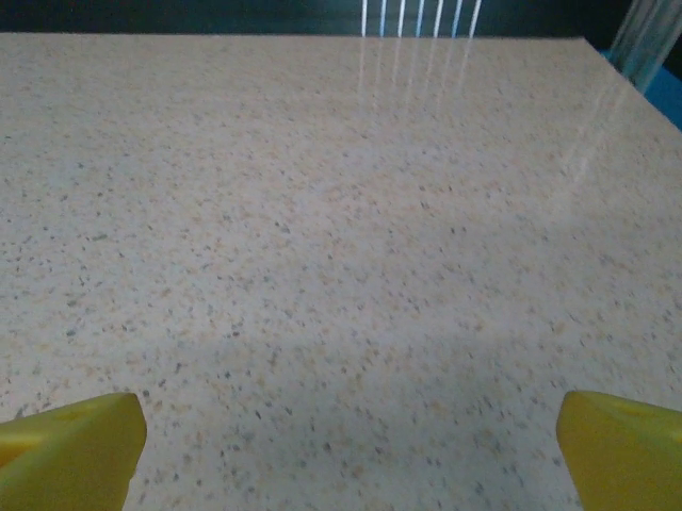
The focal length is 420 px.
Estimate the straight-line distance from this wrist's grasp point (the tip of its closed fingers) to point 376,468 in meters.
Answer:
0.07

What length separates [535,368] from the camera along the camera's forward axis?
18.2 centimetres

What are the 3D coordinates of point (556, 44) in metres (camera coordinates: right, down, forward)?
(0.219, -0.221, 0.423)

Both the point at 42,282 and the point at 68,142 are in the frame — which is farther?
the point at 68,142

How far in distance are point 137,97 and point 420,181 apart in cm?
23.6

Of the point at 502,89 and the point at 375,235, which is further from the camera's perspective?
the point at 502,89

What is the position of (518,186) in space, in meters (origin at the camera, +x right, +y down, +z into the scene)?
(0.113, -0.047, 0.266)

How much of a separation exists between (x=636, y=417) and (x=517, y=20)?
0.45 metres

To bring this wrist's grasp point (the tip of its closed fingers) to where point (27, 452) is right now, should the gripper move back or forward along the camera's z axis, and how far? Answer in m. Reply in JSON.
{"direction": "back", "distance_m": 0.028}

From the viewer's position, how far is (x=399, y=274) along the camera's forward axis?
21.6 centimetres

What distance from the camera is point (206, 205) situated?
24.7 centimetres

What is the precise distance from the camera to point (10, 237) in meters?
0.23

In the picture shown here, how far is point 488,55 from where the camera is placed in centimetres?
39.9

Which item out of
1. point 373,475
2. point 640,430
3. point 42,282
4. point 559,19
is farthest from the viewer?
point 559,19

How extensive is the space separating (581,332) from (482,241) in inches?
2.69

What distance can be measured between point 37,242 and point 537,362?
0.26 meters

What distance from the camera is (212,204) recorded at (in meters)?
0.25

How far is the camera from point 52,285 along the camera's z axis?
0.20m

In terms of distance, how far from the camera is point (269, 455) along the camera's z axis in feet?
0.51

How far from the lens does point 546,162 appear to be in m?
0.28

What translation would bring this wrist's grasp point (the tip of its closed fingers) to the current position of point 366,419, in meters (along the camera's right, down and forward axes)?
(0.008, 0.029, 0.072)

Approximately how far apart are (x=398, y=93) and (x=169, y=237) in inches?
8.74

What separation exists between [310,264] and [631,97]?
0.33m

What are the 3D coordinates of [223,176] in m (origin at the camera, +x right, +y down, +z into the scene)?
(-0.076, -0.053, 0.266)

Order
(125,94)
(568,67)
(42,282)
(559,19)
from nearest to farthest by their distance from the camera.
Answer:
(42,282), (125,94), (568,67), (559,19)

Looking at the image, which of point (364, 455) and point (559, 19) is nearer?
point (364, 455)

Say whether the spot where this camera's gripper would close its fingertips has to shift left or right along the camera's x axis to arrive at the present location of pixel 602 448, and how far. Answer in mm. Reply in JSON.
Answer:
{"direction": "right", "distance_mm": 48}
